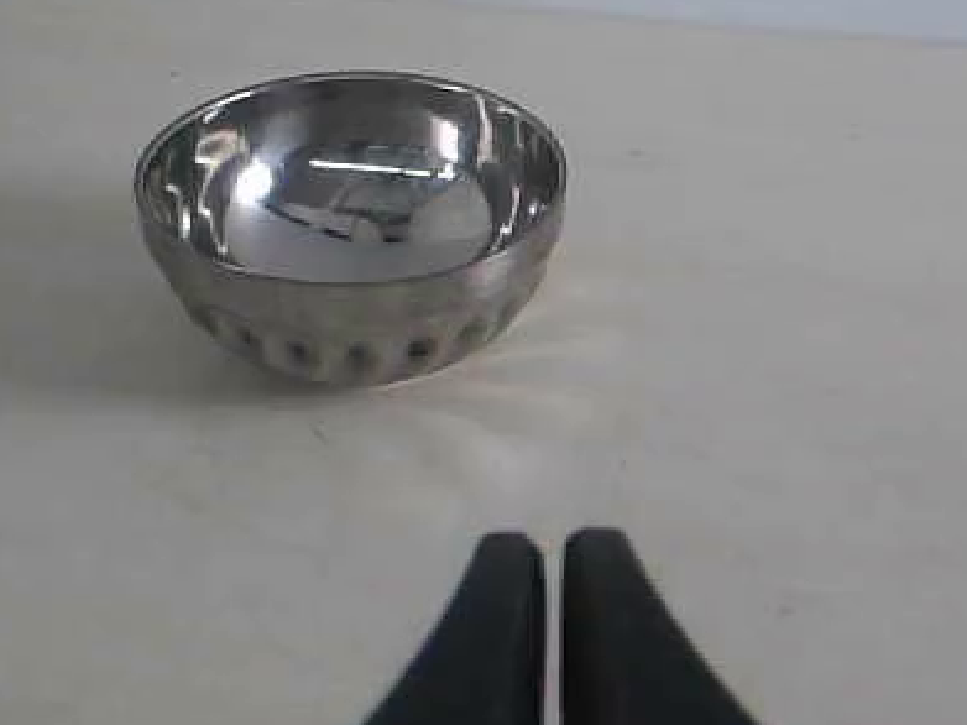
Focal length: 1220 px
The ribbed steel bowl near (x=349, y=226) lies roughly 0.322 m from the fingertips.
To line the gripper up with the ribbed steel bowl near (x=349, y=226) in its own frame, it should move 0.071 m to the left and 0.057 m down.
